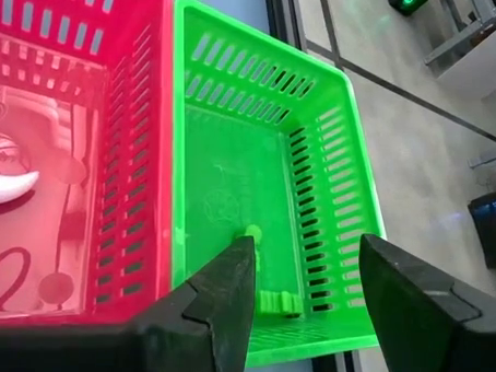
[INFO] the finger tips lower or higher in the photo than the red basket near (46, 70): lower
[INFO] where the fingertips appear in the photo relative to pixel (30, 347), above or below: above
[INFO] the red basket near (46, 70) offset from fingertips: left by 11.5 centimetres / up by 5.3 centimetres / forward by 7.9 centimetres
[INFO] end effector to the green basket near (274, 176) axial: 12.1 centimetres
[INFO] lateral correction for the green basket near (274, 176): left by 0.7 centimetres
